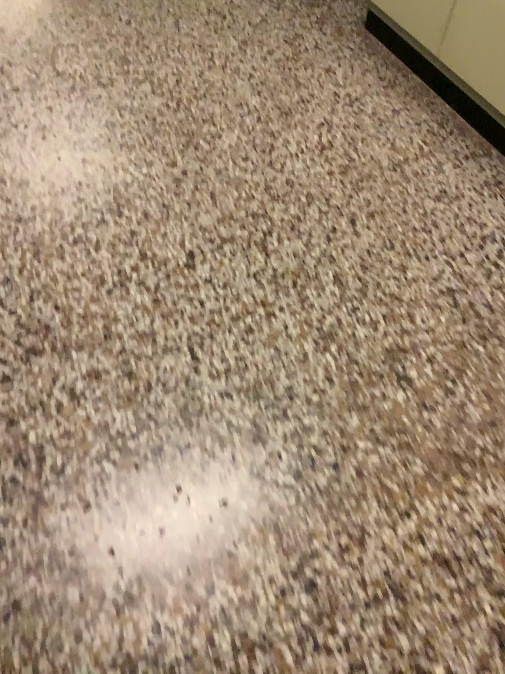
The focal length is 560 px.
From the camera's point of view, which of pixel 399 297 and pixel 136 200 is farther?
pixel 136 200

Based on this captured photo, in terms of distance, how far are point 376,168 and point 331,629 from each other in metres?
1.53

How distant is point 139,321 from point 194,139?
0.89 m

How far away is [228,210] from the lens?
72.4 inches

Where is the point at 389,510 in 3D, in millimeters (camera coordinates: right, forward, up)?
(302, 1232, -395)

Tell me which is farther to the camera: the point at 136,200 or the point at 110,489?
the point at 136,200

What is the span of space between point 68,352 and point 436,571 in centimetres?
100

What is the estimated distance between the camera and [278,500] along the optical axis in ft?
4.04

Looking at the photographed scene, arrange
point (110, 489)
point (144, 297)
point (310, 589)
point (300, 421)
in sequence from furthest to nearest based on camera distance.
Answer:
1. point (144, 297)
2. point (300, 421)
3. point (110, 489)
4. point (310, 589)

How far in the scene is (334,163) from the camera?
2.04 meters

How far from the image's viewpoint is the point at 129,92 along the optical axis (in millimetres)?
2268

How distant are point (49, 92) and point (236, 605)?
2.02 m

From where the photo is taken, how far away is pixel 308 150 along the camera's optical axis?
209cm

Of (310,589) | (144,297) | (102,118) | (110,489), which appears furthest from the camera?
(102,118)

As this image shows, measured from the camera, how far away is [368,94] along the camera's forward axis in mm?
2363

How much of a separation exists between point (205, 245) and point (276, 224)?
250 mm

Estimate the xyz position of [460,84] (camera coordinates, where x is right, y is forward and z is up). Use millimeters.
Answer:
(797, 2148, 937)

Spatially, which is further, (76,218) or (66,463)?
(76,218)

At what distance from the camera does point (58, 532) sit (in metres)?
1.16

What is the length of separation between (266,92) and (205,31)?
0.57 meters

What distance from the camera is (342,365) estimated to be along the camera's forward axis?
147cm

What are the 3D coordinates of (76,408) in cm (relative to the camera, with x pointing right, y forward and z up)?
(-42, 135, -19)

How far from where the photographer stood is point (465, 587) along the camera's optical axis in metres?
1.15
